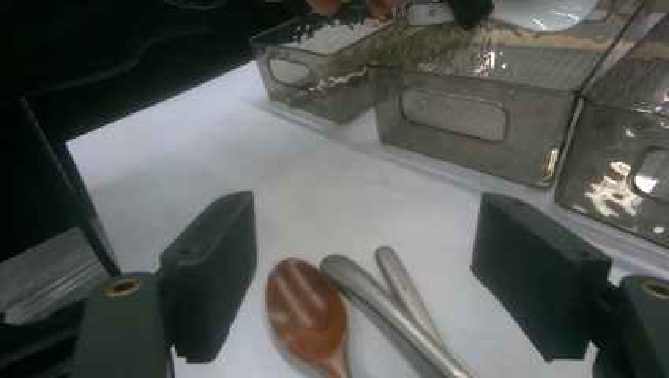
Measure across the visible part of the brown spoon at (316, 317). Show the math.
Physical span ≈ 4.1 cm
Opposite edges: (270, 321), (345, 316)
Span in pixels = √((345 - 270)² + (321 - 316)²) = 75 px
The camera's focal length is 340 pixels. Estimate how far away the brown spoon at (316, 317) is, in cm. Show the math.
Depth = focal length · physical span / span in pixels = 340 · 4.1 / 75 = 18.6 cm
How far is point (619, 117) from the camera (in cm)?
16.9
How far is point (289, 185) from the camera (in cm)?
30.4
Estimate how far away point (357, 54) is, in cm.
33.1
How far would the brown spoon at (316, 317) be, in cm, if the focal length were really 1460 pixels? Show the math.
Depth = focal length · physical span / span in pixels = 1460 · 4.1 / 75 = 79.8 cm
